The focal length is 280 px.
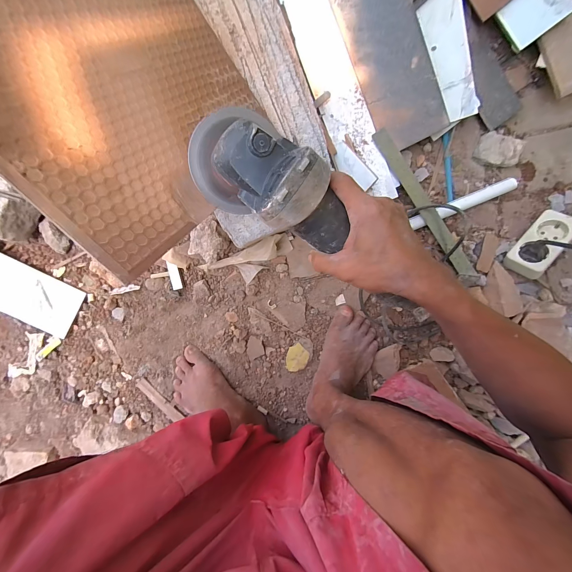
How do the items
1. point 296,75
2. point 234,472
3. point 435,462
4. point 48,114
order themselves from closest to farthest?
point 435,462
point 48,114
point 234,472
point 296,75

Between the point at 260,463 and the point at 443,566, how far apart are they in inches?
11.03

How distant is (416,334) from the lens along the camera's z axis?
0.502 meters

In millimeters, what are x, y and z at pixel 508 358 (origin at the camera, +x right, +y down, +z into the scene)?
(196, 63, 242)

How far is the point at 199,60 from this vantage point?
12.15 inches

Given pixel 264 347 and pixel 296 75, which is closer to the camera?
pixel 296 75

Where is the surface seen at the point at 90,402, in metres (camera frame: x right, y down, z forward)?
(-0.388, 0.230, 0.544)

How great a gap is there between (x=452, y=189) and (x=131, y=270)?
1.684 ft

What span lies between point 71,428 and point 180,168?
60.2 cm

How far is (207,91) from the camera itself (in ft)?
1.013

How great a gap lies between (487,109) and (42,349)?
91.1 cm

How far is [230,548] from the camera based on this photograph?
25.4 centimetres

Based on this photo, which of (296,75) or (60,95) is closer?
(60,95)

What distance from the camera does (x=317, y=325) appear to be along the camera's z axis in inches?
20.27

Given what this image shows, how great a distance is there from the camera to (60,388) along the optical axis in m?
0.564

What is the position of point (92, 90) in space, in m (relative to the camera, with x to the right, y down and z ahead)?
(-0.158, -0.159, 0.224)

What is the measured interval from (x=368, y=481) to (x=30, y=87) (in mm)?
368

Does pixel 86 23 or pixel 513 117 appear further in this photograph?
pixel 513 117

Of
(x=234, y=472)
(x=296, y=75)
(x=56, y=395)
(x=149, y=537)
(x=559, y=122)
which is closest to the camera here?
(x=149, y=537)

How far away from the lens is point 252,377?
53.8 centimetres

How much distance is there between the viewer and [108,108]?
23.0cm

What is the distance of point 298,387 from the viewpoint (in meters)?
0.535

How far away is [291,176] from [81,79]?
0.607 ft
